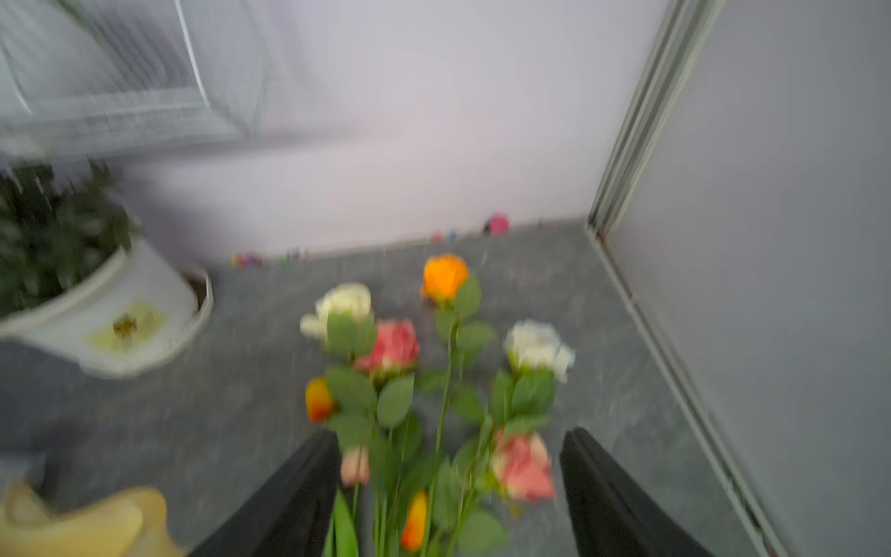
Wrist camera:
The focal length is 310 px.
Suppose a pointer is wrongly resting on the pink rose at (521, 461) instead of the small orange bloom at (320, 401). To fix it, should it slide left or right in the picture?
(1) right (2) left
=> 2
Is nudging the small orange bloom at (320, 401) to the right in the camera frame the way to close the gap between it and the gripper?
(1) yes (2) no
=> 1
